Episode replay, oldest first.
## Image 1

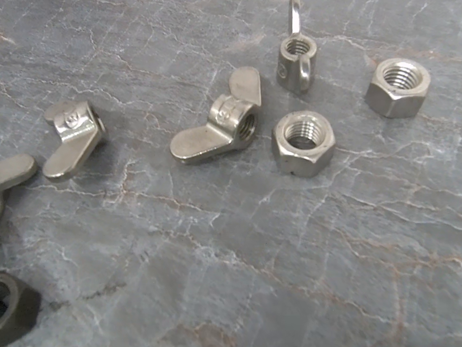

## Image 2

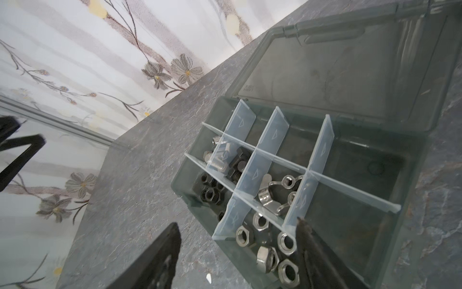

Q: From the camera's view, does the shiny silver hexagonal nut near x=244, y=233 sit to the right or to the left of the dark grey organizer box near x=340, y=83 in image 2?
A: left
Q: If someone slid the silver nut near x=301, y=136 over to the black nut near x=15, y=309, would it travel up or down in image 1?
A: down
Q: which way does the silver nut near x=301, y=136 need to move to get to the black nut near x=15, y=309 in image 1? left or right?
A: left
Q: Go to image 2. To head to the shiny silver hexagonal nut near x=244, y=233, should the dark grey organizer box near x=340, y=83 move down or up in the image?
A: down
